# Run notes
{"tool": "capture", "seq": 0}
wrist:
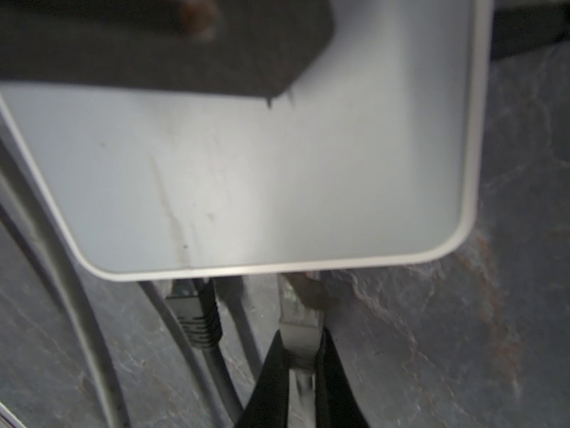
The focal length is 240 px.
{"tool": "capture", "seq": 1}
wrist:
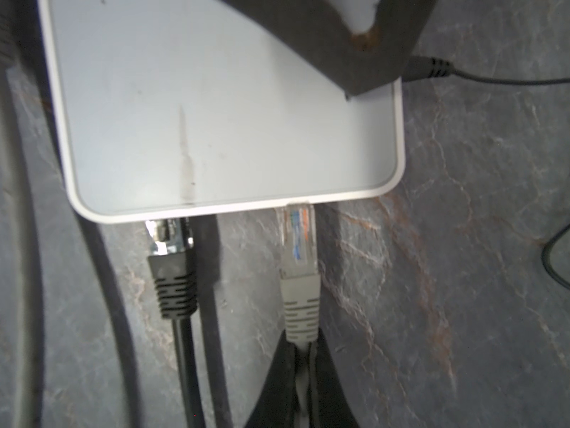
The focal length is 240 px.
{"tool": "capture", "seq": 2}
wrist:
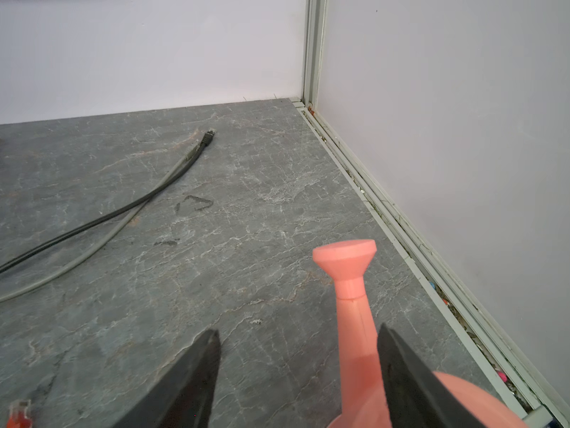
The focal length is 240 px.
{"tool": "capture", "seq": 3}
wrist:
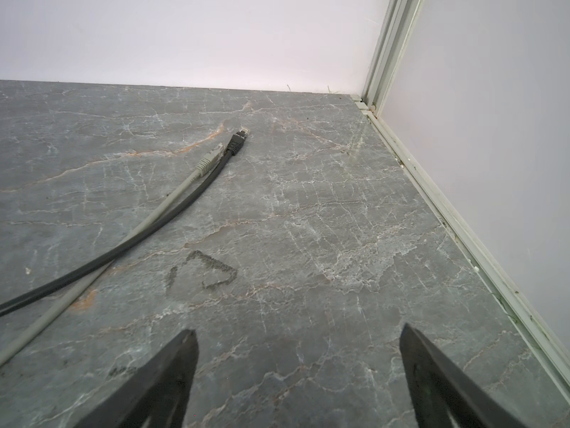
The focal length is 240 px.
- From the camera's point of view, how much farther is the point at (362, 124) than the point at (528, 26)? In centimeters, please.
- 13.2 centimetres
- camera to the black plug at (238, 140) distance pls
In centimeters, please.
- 27.8 centimetres
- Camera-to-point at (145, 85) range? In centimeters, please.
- 35.6 centimetres
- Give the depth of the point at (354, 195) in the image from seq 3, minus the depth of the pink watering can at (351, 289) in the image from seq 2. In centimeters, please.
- 10.7 centimetres
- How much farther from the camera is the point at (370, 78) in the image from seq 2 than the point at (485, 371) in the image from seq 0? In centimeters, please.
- 31.3 centimetres
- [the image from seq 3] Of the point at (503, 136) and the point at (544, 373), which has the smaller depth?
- the point at (544, 373)
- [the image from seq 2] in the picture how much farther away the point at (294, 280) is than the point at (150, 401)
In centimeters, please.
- 20.4 centimetres
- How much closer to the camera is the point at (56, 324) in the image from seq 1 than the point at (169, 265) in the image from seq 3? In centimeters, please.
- 8.8 centimetres
